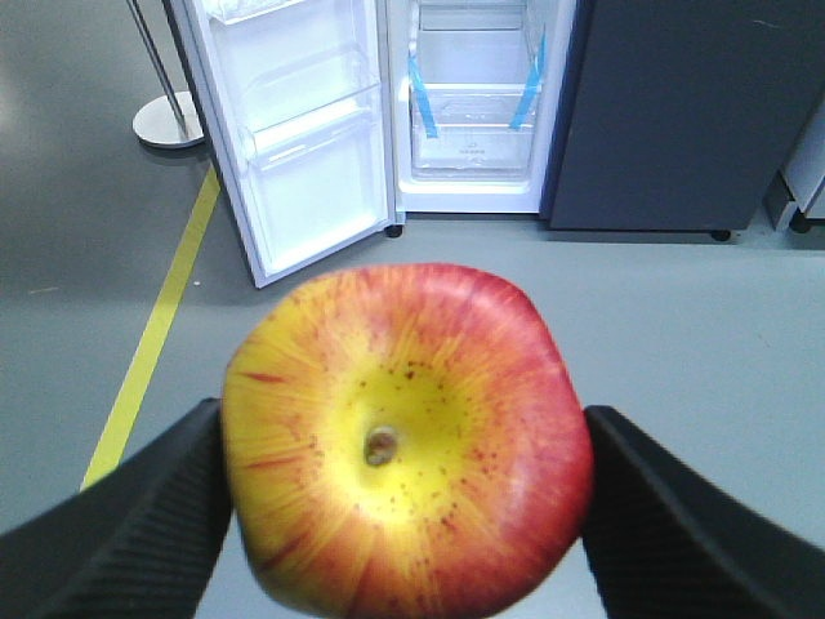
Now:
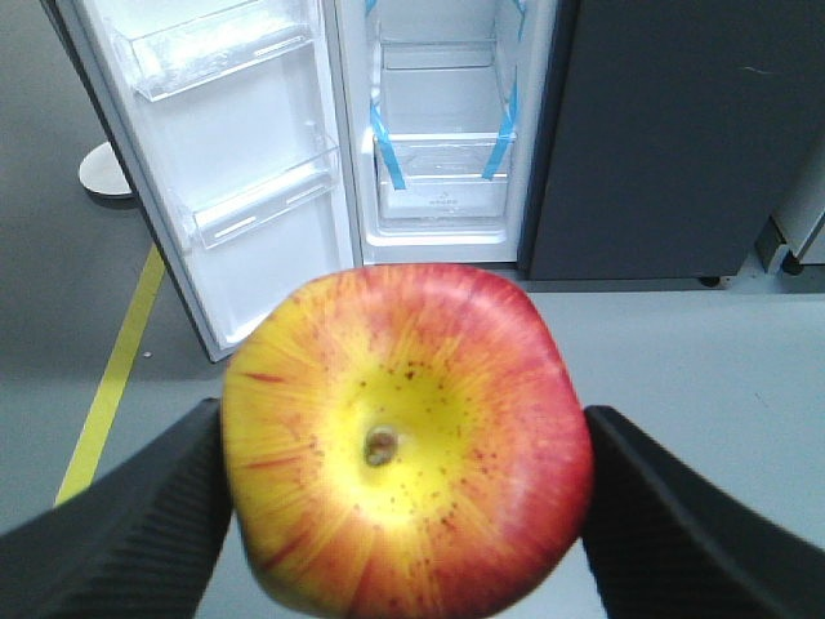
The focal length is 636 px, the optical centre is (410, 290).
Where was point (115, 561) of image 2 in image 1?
on the gripper
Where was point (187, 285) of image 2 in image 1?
[240, 209]
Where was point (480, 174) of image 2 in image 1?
[507, 124]
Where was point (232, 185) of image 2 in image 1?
[285, 115]
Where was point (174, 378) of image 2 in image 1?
[221, 303]
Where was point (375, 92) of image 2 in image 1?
[413, 45]
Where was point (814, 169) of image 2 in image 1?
[821, 127]
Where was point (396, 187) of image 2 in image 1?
[428, 135]
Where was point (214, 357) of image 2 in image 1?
[259, 284]
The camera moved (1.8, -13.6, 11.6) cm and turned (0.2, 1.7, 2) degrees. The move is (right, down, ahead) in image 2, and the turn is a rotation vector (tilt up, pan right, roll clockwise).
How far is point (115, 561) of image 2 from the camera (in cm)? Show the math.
Match in image 1: it moves with the camera, so can't triangulate
Estimated depth ≈ 7.8 cm
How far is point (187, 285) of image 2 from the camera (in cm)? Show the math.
Match in image 1: (240, 209)
Lens distortion: small
With the camera's turn undone = (240, 209) rotated by (-0.2, -1.7, -2) degrees = (217, 217)
Parallax in y = 217 - 285 = -68 px
Pixels from centre = 217 - 290 = -73 px
Depth = (focal length * move down - pixels from centre * move ahead) / parallax = (636 * (-13.6) - (-73) * 11.6) / (-68) = (-8649.6 - (-846.8)) / (-68) = -7802.8 / (-68) = 114.7 cm
